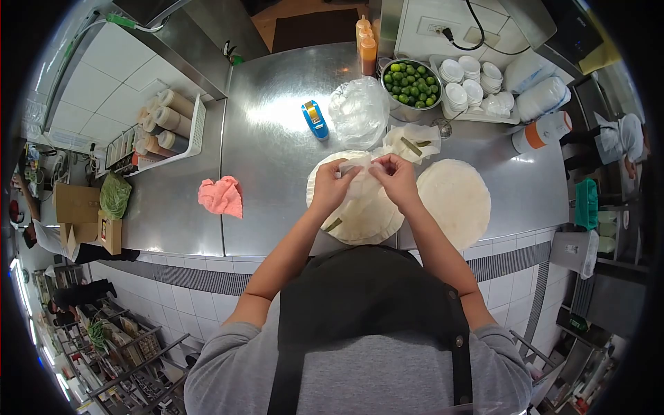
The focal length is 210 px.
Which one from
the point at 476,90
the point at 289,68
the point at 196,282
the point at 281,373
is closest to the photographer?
the point at 281,373

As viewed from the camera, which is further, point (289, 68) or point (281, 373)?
point (289, 68)

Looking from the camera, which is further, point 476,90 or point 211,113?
point 211,113

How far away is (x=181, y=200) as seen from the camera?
2.173 ft

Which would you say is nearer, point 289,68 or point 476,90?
point 476,90

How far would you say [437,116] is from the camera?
0.587 metres

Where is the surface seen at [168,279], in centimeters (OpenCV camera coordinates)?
(-176.4, 76.7, 168.4)

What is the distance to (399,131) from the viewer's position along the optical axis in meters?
0.570

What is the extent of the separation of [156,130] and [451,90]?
0.925 m

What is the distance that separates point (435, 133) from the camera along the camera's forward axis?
561mm

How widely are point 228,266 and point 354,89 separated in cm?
159.9

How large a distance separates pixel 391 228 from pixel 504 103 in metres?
0.578

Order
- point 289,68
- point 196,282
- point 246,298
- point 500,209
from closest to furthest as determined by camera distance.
1. point 246,298
2. point 500,209
3. point 289,68
4. point 196,282

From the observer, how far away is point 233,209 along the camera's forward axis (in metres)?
0.630

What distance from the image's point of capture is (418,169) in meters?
0.575

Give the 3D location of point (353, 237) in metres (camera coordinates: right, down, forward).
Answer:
(0.059, 0.080, 0.581)

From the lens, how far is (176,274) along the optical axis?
1.670 m

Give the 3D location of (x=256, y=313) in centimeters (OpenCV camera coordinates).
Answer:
(-12.4, 17.1, 30.1)

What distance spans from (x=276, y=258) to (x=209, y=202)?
0.384 metres

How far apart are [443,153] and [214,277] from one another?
75.39 inches

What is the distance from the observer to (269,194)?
2.065ft

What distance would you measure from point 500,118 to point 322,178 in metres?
0.629

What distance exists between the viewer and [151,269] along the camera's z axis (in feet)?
5.592
